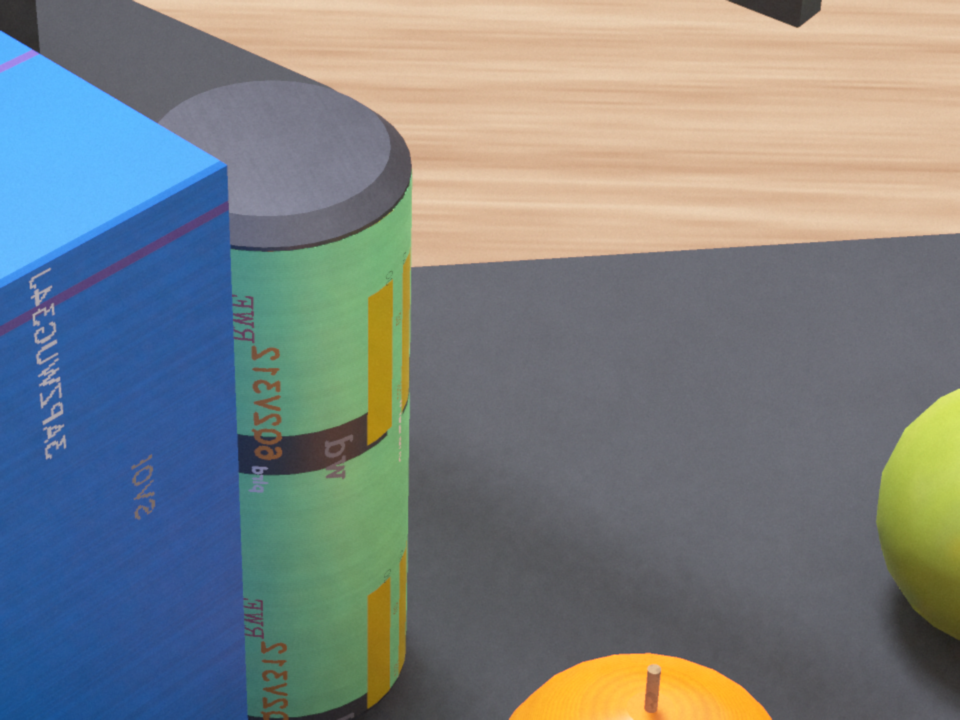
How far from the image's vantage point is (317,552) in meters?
0.548

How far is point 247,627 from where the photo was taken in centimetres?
55.9

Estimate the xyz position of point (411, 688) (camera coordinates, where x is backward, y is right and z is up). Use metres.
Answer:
(-0.596, -0.015, -0.070)

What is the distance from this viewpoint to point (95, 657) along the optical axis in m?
0.461

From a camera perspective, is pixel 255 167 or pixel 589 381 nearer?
pixel 255 167

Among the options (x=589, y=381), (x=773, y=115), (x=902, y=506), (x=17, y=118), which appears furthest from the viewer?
(x=773, y=115)

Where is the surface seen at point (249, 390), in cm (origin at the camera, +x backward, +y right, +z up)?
(-52.1, -4.3, -0.6)

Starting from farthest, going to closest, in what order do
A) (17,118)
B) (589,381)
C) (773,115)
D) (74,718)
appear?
(773,115) > (589,381) > (74,718) > (17,118)

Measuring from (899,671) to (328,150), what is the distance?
0.596 feet

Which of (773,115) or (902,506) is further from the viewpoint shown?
(773,115)

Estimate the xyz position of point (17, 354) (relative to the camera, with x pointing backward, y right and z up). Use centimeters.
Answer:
(-41.2, -6.8, 0.1)

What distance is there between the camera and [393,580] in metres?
0.571

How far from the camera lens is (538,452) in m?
0.659

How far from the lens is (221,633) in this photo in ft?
1.593

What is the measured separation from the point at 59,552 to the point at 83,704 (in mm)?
36

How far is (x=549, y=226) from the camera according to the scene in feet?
2.402

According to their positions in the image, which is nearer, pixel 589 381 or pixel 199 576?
pixel 199 576

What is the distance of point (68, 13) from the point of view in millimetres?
788

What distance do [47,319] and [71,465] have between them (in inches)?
1.18

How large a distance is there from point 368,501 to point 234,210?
7.5 centimetres

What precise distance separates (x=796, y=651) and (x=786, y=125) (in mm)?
210

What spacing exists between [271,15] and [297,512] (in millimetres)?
302

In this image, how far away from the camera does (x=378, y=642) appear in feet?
1.888
